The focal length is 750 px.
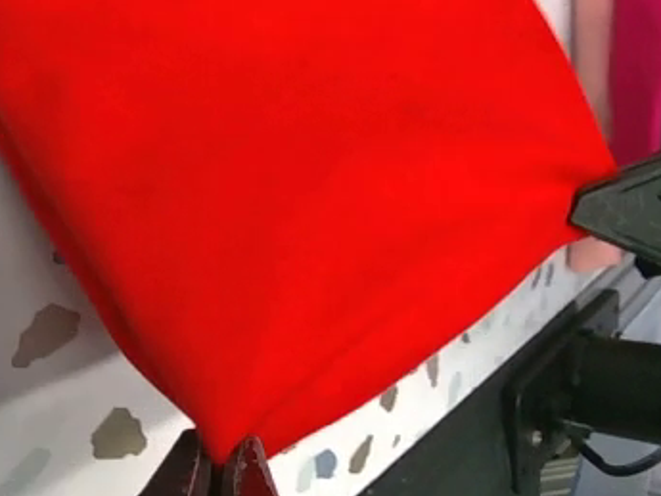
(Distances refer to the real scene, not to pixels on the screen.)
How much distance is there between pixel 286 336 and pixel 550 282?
1.116ft

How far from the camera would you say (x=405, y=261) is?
0.211 meters

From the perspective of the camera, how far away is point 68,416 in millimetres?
181

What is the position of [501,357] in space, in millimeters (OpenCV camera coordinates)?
(94, 61, 421)

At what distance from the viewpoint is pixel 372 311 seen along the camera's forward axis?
194mm

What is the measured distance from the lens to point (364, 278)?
196 millimetres

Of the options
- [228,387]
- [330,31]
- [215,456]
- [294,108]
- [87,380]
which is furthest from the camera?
[330,31]

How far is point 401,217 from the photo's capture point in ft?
0.711

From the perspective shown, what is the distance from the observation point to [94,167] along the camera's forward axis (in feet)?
0.521

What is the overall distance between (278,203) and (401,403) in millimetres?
166

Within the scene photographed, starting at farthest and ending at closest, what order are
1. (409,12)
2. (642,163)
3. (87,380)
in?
1. (642,163)
2. (409,12)
3. (87,380)

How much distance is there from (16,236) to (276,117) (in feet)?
0.244

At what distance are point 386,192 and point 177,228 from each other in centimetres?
7.2

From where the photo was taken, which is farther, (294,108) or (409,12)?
(409,12)

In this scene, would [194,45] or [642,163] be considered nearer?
[194,45]

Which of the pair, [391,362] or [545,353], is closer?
[391,362]

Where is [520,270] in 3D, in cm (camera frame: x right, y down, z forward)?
(6.4, 0.8, 26.3)

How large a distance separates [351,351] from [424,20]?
13.8 centimetres

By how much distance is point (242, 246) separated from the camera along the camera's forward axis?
17.4cm

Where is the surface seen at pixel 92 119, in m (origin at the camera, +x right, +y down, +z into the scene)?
(-0.052, -0.028, 0.161)

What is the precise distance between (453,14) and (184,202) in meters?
0.155

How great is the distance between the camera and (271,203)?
186mm

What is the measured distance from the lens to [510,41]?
0.299 m
